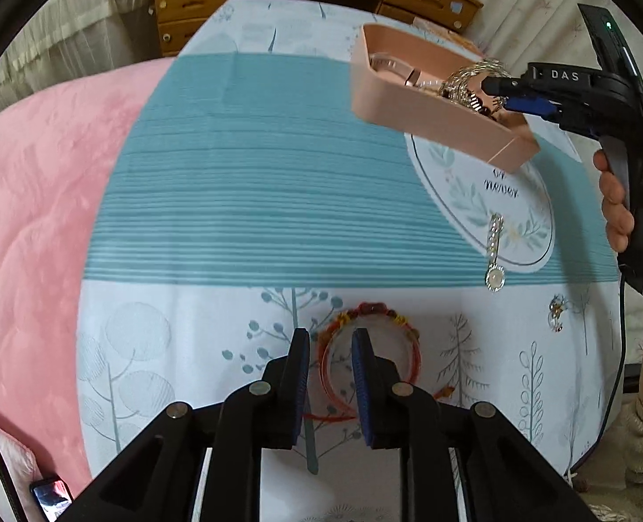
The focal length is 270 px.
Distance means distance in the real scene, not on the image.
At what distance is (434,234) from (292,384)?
142 mm

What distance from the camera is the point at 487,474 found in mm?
40

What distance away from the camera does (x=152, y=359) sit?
119 millimetres

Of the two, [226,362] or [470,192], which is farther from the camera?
[470,192]

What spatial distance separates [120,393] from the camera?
10.8 centimetres

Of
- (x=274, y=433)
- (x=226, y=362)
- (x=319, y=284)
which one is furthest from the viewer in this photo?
(x=319, y=284)

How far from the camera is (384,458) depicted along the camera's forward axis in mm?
125

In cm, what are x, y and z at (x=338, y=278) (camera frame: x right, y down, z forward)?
(1.0, 1.0, 15.3)

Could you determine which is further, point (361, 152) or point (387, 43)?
point (387, 43)

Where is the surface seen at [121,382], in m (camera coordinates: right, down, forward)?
(-0.113, 0.067, 0.110)

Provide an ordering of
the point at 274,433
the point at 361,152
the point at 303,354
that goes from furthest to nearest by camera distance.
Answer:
the point at 361,152 → the point at 303,354 → the point at 274,433

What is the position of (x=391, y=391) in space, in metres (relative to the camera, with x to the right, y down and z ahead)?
(0.022, 0.040, 0.075)

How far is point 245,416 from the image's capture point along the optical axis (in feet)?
0.209

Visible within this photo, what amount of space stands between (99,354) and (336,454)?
148mm

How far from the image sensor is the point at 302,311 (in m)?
0.143

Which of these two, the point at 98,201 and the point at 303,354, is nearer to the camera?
the point at 303,354

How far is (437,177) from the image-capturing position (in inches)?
7.59

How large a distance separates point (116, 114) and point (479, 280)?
0.324 metres

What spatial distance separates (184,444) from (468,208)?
22.5cm

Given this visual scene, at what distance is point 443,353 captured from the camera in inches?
5.95

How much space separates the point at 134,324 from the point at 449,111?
0.257 m

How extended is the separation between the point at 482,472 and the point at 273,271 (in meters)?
0.132

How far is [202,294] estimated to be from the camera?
136 millimetres
